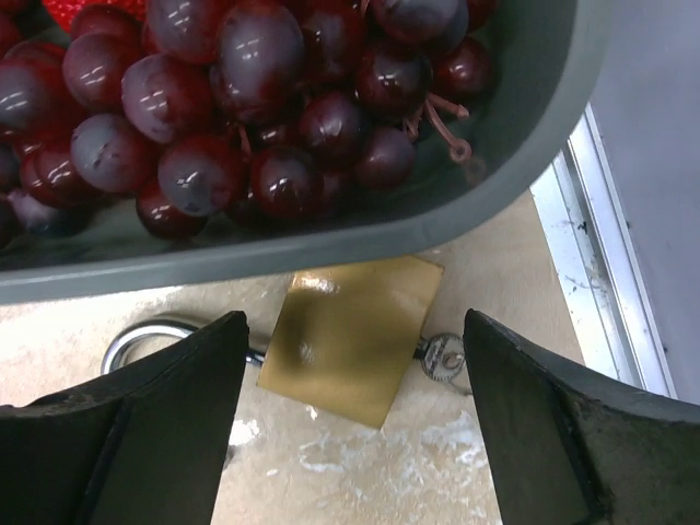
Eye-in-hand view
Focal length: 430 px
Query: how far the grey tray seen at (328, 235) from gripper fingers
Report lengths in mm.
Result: 52mm
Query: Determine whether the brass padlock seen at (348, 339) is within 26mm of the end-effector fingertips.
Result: yes
